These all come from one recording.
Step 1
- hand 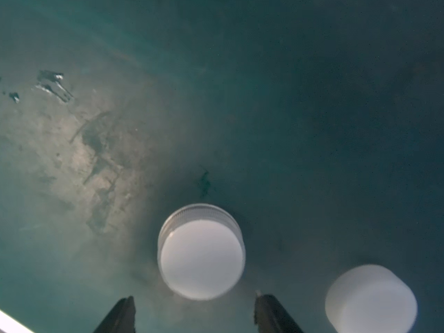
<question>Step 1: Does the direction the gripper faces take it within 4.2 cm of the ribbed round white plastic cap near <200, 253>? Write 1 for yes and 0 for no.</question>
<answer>1</answer>
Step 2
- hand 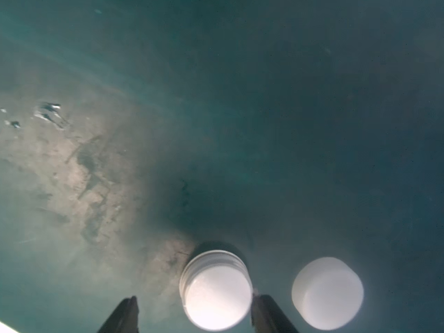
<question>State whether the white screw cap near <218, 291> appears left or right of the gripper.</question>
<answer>Right.</answer>
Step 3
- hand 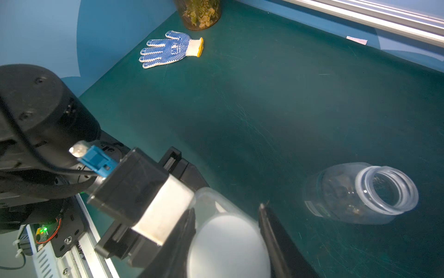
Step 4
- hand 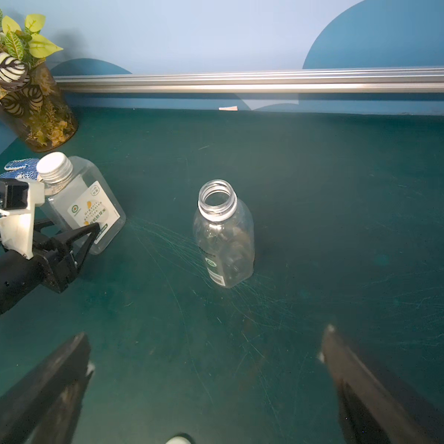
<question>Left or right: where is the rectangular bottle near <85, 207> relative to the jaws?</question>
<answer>Left.</answer>
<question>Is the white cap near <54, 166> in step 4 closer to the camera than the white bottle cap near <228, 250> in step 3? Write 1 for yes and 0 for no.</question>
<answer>0</answer>
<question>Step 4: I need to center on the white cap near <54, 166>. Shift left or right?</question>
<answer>Left.</answer>
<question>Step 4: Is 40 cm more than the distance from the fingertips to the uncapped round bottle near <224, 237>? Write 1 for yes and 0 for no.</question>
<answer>1</answer>
